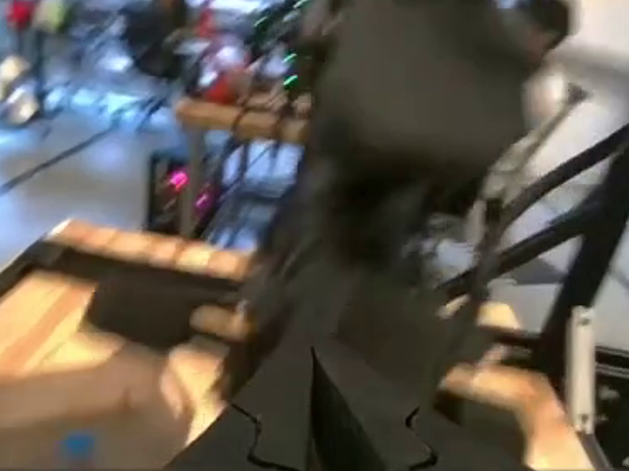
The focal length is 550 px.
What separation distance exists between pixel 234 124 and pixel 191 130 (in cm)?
17.2

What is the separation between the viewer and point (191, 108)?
2.012m

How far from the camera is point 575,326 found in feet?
2.359

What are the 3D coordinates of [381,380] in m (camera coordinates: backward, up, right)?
(-0.084, -0.022, 0.010)

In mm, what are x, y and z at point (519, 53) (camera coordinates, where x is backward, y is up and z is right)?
(-175, 55, 62)

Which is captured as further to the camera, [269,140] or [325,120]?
[269,140]

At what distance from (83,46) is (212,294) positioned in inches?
158.76

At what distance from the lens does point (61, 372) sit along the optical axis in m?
0.493

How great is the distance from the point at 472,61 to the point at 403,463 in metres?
0.141

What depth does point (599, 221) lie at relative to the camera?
68.2 centimetres

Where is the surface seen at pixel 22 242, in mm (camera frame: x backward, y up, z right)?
(-2580, -32, -1444)

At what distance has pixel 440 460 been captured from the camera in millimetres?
61

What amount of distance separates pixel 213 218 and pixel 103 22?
2.251m

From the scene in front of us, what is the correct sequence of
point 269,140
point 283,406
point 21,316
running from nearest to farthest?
1. point 283,406
2. point 21,316
3. point 269,140

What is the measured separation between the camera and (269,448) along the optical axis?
6.1cm

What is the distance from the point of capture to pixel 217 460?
5.8 cm

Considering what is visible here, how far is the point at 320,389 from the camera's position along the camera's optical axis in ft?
0.286

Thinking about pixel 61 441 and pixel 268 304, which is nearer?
pixel 268 304

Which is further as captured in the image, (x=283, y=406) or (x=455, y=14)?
(x=455, y=14)

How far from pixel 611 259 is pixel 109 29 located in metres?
4.171

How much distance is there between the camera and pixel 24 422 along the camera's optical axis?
488mm

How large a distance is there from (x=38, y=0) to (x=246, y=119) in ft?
10.037

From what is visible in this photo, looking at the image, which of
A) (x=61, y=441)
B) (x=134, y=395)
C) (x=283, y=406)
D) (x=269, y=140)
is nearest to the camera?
(x=283, y=406)
